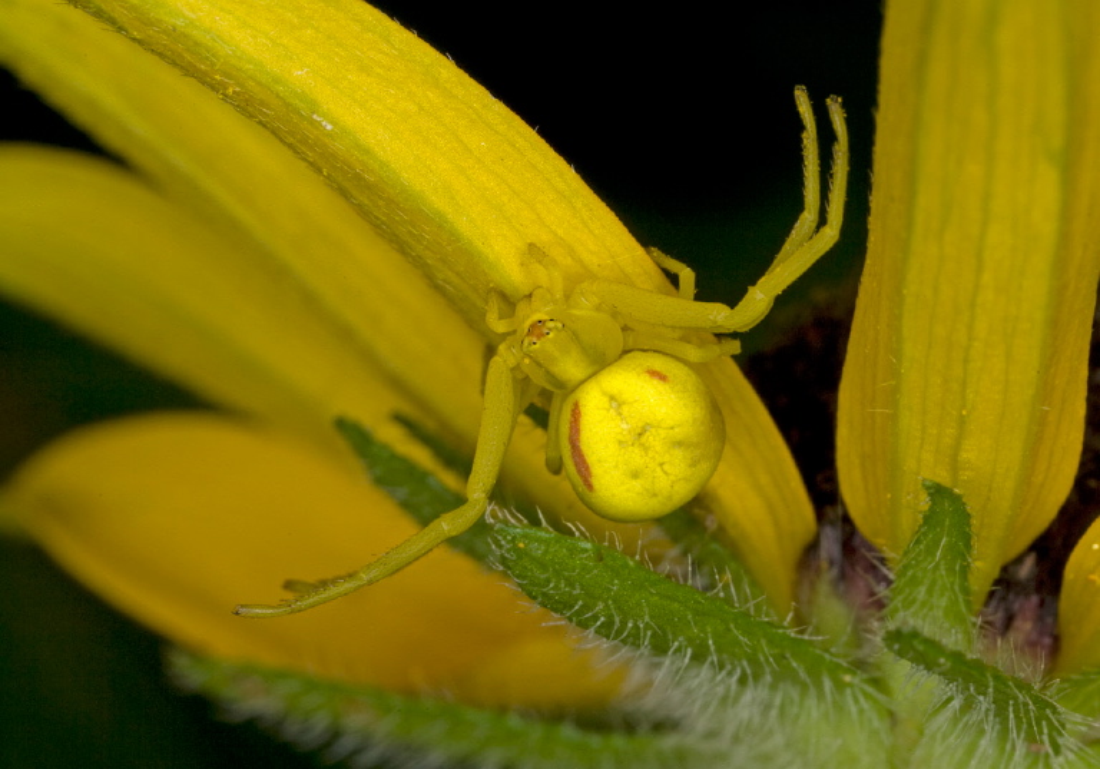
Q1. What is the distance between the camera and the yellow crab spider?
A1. Close to 7.3 cm.

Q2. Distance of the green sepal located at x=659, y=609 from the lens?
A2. About 6.3 cm from the camera.

